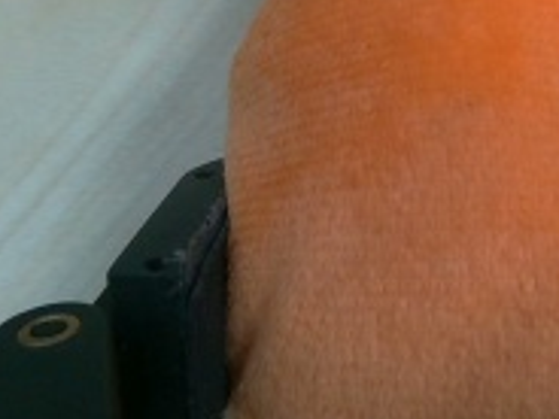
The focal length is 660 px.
Estimate depth: the spot at pixel [189, 317]. -> about 7.4cm
The spot at pixel [132, 186] closer than the spot at pixel [356, 62]? Yes or no? -> no
Which one's further back, the spot at pixel [247, 19] or the spot at pixel [557, 365]? -> the spot at pixel [247, 19]
